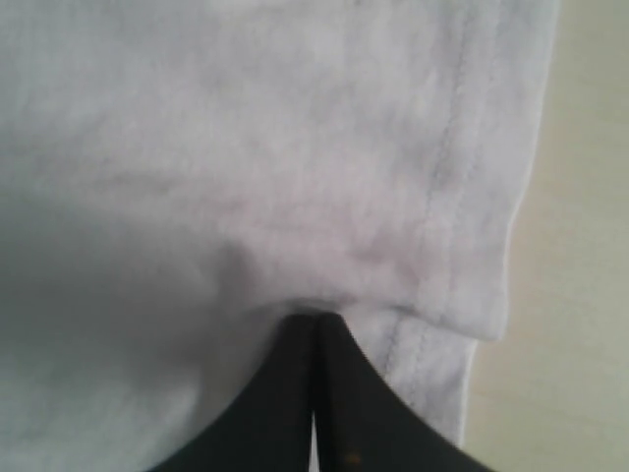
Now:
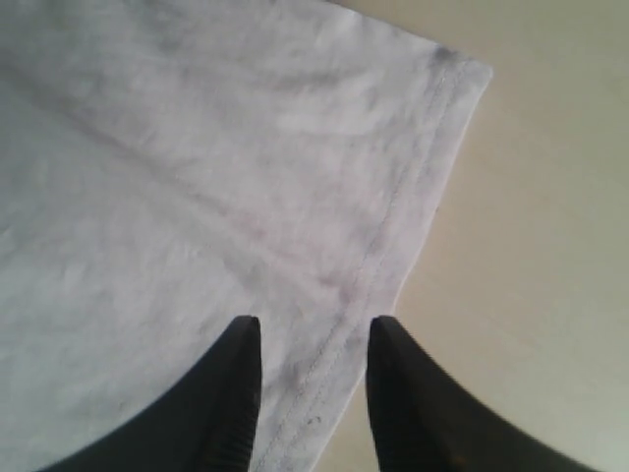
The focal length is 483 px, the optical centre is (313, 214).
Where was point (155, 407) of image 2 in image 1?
on the gripper
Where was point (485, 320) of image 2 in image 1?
out of view
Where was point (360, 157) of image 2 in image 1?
[377, 23]
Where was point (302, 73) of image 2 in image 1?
out of view
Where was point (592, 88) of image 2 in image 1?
out of view
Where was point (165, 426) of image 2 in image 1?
on the gripper
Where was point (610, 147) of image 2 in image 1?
out of view
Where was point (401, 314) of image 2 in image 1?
[519, 282]
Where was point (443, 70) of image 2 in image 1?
out of view
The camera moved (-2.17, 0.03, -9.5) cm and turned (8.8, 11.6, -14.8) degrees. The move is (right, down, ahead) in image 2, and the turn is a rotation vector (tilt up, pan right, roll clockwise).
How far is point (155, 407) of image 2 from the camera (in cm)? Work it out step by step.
In image 1: it moves with the camera, so can't triangulate
Estimated depth ≈ 7.7 cm
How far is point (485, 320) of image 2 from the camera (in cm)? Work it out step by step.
In image 1: out of view, so can't triangulate
Estimated depth ≈ 22.3 cm
